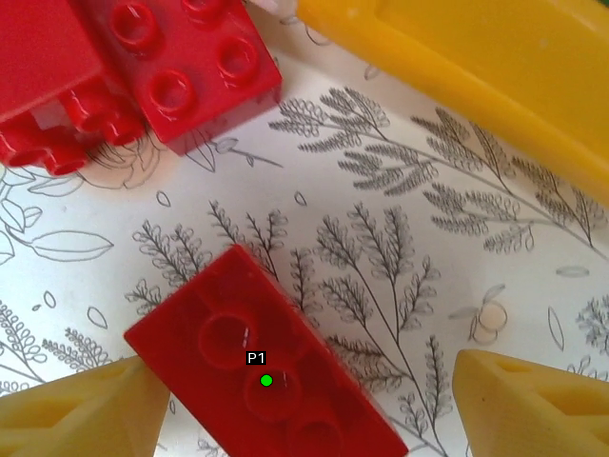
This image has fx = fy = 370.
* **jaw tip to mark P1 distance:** 1.4cm
